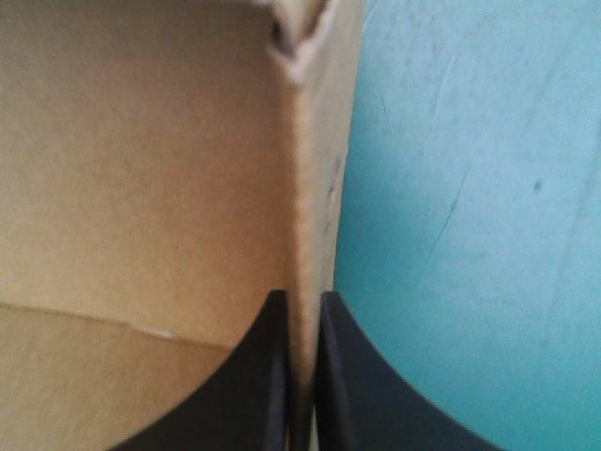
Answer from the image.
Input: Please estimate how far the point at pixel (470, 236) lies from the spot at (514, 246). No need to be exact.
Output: 2 cm
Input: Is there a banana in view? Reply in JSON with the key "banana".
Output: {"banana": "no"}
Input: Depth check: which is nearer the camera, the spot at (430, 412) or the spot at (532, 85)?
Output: the spot at (430, 412)
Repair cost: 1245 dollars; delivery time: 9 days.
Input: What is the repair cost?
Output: The repair cost is 1245 dollars.
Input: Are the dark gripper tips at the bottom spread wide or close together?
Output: The dark tips are close together.
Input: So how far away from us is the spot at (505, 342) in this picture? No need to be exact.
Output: 21 cm
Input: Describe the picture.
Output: A blurry close-up shows a brown, cardboard-like object beside a blue-green surface, with dark gripper tips at the bottom edge.
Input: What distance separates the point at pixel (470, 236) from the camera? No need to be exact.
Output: 21 cm
